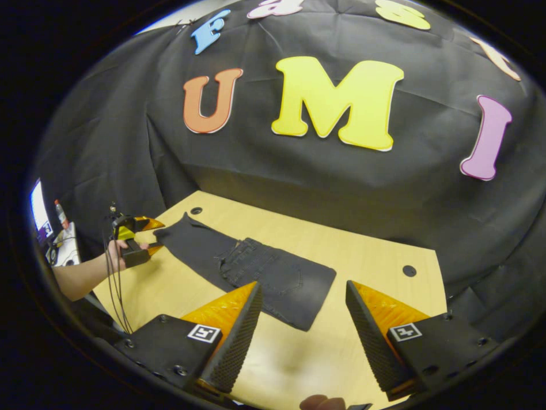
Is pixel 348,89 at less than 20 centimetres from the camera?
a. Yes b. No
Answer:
b
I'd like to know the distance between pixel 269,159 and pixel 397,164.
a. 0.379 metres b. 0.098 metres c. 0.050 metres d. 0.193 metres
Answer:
a
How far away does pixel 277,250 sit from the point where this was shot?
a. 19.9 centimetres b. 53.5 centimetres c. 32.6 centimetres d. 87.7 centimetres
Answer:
b
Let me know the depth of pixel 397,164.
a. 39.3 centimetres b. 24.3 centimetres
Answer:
a
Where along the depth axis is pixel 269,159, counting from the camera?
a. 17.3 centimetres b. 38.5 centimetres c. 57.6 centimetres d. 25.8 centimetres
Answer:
c
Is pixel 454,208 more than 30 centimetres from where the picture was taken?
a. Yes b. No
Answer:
a
